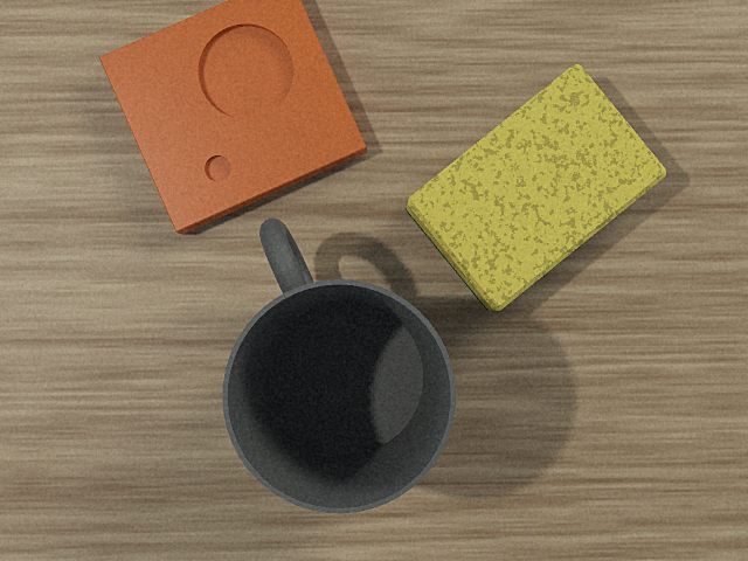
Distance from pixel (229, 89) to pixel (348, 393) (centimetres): 14.5 cm
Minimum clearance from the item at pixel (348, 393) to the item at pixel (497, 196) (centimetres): 3.0 cm
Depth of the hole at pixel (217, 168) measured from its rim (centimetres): 0.3 cm
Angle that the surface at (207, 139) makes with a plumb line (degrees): 90°
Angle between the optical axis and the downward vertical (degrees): 1°
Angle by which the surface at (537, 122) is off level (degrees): 0°
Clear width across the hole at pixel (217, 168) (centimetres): 1.2 cm
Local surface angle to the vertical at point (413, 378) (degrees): 90°
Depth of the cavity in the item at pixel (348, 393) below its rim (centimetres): 9.7 cm
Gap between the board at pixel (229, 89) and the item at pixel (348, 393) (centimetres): 2.8 cm
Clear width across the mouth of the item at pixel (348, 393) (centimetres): 7.9 cm
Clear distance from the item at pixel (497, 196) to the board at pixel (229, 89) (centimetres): 3.0 cm
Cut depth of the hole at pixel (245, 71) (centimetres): 0.4 cm
